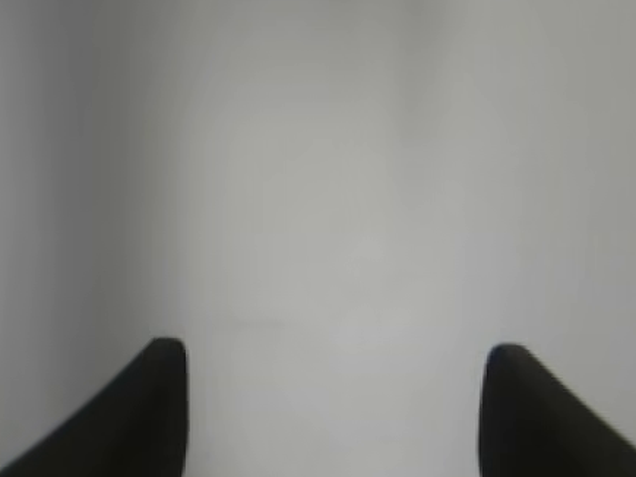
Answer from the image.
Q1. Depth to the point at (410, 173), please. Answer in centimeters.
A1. 28.9 centimeters.

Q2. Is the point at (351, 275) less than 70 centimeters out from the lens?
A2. Yep.

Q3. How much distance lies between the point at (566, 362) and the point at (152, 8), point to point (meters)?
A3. 0.224 meters.

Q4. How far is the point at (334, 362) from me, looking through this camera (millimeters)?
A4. 310 millimeters.

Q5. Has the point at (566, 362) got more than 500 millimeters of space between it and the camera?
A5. Nope.

